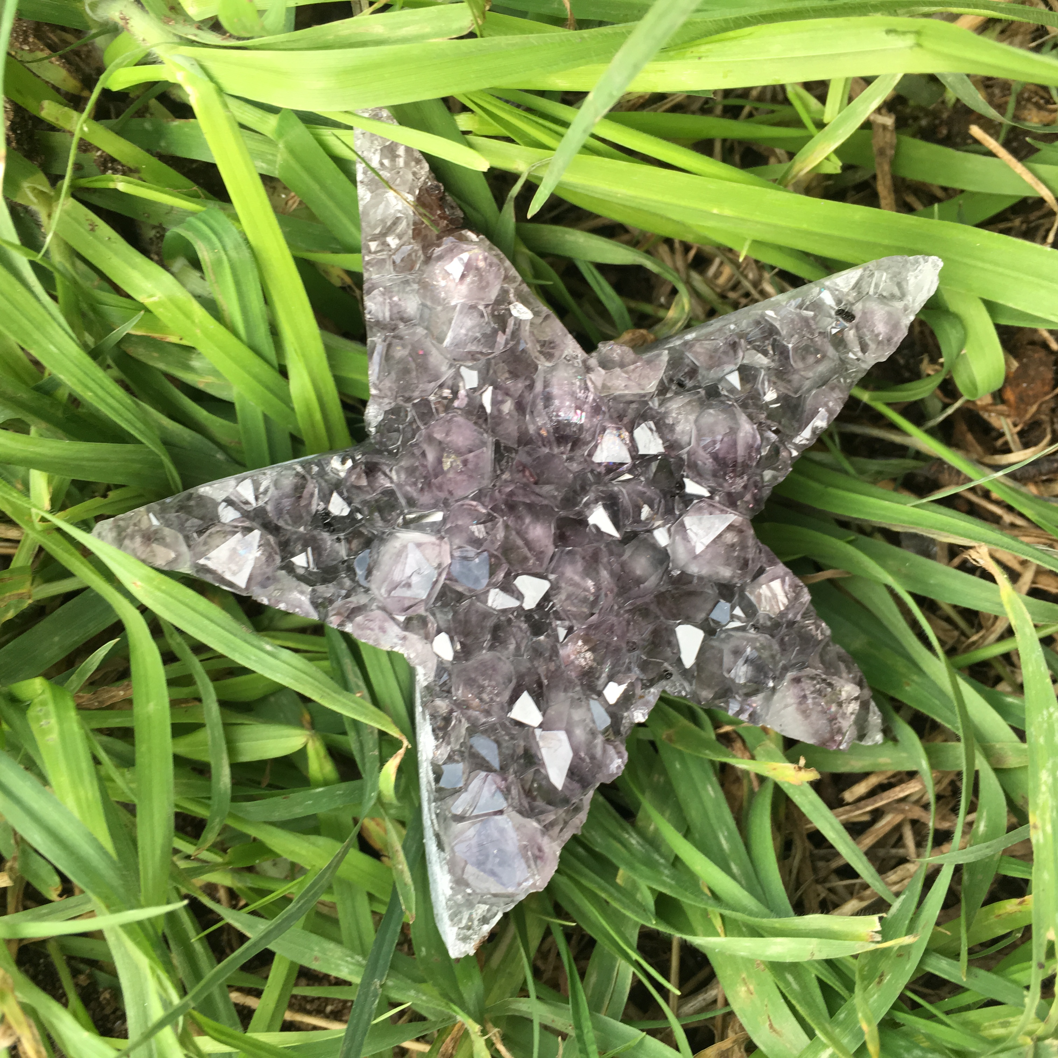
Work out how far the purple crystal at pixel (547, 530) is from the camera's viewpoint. About 7 in
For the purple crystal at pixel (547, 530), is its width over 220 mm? No
